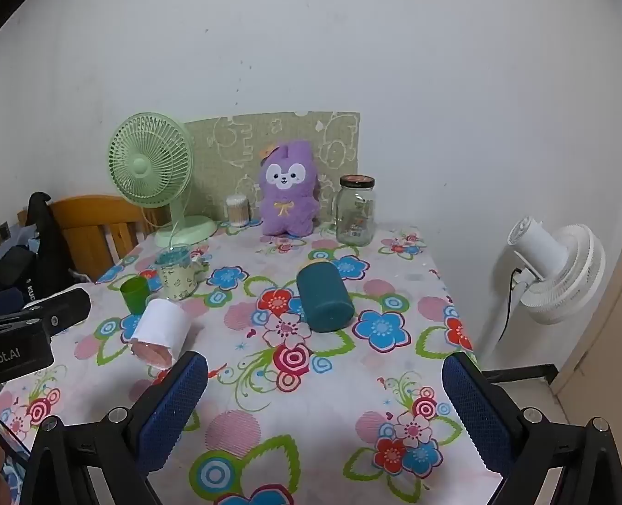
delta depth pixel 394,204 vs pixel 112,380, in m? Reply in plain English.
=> That's about 0.430 m.
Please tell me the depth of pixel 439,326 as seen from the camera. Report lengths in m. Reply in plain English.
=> 0.372 m.
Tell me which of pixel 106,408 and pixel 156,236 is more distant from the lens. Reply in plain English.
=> Pixel 156,236 sits farther back.
